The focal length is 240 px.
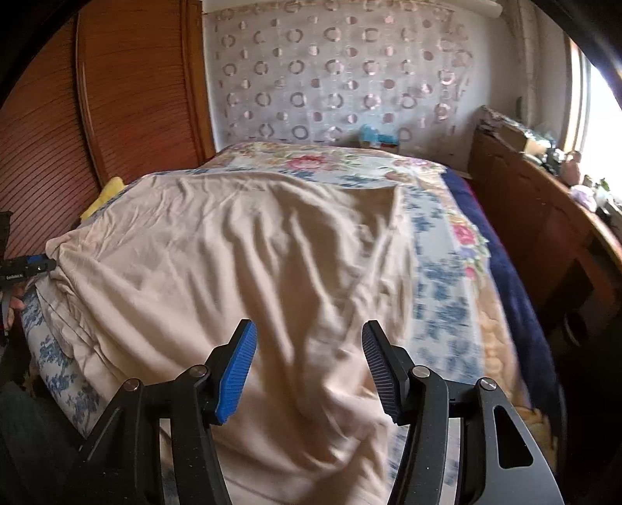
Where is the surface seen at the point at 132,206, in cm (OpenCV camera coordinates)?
(-35.0, -11.6, 37.0)

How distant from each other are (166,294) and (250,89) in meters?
2.123

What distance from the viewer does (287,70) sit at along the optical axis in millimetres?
1483

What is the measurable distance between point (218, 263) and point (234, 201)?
145mm

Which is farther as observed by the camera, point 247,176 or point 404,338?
point 247,176

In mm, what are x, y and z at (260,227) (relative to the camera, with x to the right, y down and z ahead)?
(-65, -50, 310)

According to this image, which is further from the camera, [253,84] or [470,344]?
[253,84]

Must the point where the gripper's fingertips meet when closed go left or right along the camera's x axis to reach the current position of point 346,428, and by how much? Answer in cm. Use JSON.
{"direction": "right", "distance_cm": 2.3}

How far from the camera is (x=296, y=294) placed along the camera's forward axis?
22.9 centimetres

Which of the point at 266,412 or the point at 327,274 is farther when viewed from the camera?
the point at 327,274

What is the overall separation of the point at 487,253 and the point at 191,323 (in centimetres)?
86.6

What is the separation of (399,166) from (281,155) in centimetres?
66.1

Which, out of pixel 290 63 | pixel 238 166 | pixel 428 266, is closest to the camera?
pixel 428 266

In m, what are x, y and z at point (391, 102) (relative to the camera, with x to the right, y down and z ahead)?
(0.660, -1.312, 1.531)

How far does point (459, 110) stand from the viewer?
4.517ft

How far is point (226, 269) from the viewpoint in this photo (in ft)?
0.834

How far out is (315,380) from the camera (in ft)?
0.525

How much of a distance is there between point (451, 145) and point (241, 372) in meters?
2.228

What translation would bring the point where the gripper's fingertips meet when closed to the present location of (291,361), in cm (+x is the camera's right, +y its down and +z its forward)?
(-1.5, 3.9, 4.9)

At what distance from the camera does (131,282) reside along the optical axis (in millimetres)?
240

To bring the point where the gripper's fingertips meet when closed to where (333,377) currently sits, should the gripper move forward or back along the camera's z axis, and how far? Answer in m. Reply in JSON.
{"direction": "forward", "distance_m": 0.034}

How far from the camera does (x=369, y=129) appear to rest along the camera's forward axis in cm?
170.5

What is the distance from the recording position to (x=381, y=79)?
4.643ft

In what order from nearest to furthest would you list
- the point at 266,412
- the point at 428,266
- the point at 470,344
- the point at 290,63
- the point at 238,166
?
the point at 266,412 < the point at 470,344 < the point at 428,266 < the point at 238,166 < the point at 290,63

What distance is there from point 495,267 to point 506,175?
1022mm

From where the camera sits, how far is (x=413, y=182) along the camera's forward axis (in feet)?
3.332

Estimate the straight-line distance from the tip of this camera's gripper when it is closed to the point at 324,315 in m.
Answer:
0.084
